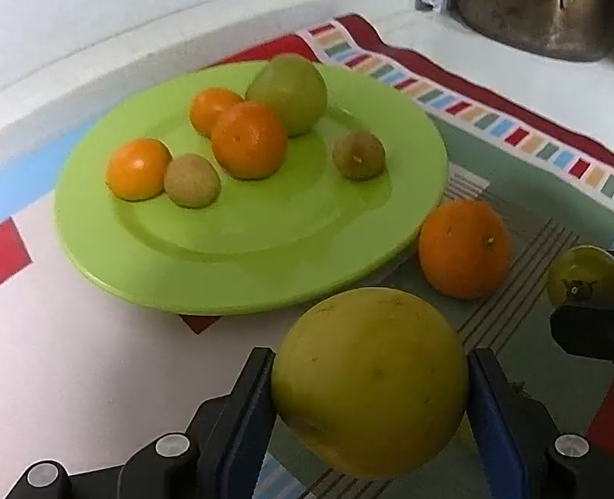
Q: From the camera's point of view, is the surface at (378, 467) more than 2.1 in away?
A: yes
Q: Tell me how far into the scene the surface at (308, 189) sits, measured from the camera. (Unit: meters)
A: 0.244 m
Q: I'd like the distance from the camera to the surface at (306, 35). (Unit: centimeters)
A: 36.2 cm
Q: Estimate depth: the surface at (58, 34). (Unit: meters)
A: 0.256 m
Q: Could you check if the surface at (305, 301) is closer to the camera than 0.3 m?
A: yes
